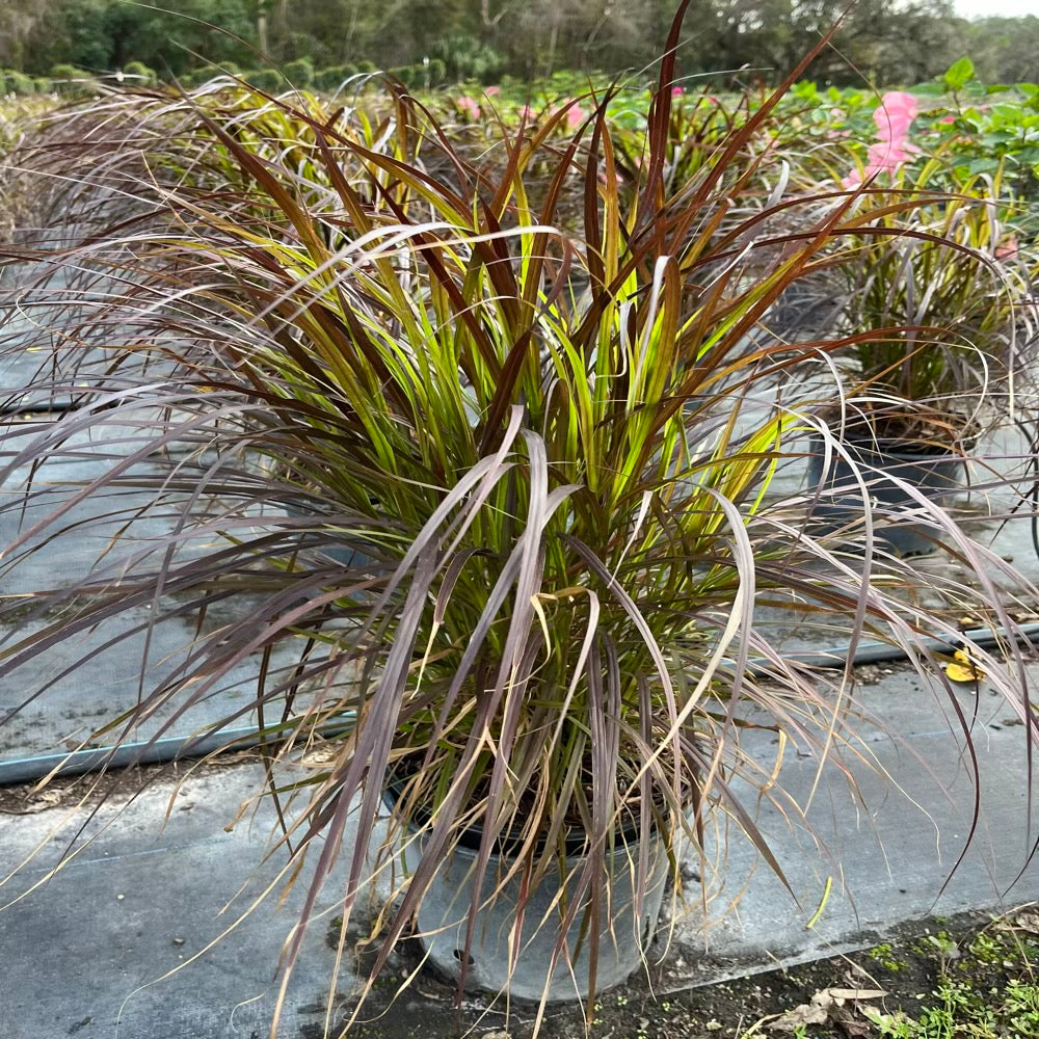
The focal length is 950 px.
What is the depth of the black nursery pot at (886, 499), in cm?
218.6
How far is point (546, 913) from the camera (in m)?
1.030
